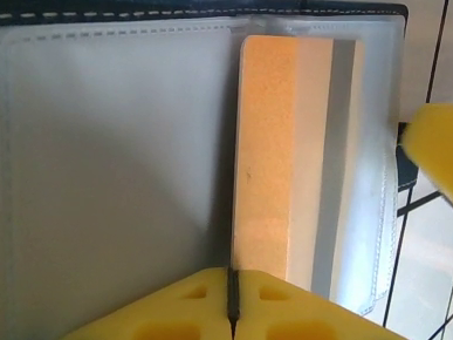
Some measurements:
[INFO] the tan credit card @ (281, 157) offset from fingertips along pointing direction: 1.5 cm
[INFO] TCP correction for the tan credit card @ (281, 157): Right 1.0 cm, up 2.3 cm
